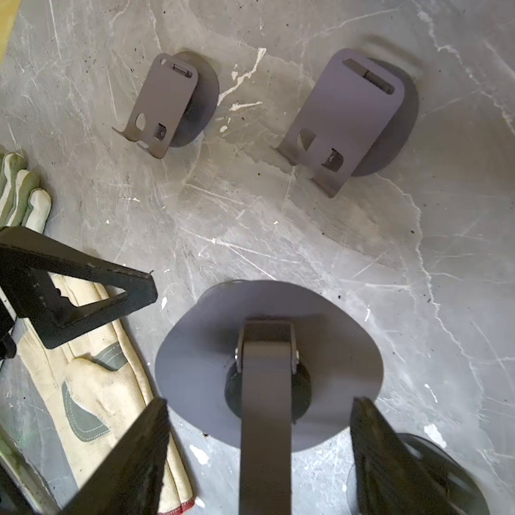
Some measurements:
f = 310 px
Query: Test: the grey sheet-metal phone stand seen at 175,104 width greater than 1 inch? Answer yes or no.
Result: yes
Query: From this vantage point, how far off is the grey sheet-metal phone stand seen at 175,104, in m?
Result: About 0.280 metres from the camera.
